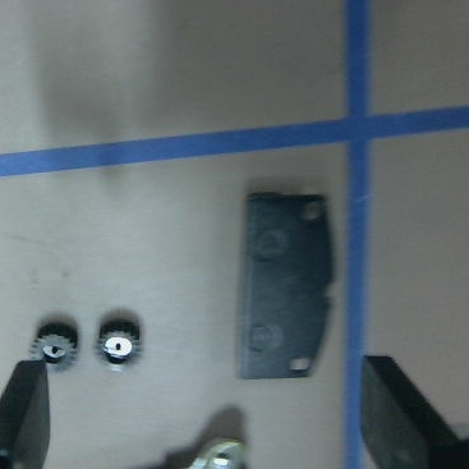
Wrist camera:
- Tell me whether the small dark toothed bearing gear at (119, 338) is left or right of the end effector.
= left
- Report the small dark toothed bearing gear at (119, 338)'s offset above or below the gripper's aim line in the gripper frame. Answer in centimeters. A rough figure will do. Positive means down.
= 3
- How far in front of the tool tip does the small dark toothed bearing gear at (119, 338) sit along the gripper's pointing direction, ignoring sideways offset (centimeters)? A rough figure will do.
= 11
